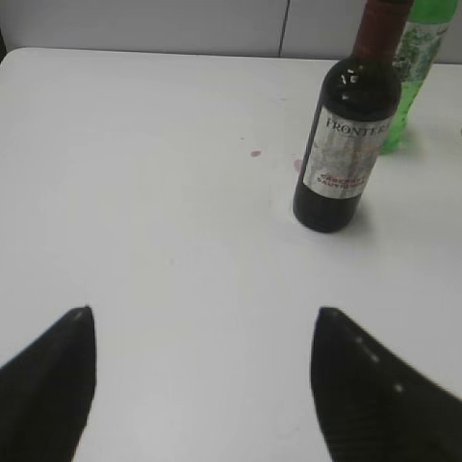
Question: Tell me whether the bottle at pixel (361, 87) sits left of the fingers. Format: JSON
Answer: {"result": false}

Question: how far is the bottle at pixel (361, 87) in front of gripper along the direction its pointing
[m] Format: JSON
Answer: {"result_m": 0.257}

